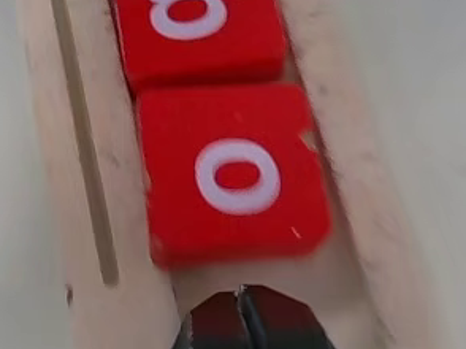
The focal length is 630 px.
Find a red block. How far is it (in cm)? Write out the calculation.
Position in the image: (198, 19)
Endpoints: (118, 23), (277, 1)
Apparent size = √((277 − 118)² + (23 − 1)²) = 161 px
True size ≈ 2.9 cm
Distance from the camera = focal length × true size ÷ apparent size = 630 × 2.9 ÷ 161 = 11.3 cm
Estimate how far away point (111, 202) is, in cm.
10.7
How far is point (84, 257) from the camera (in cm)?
10.4
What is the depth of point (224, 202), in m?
0.098
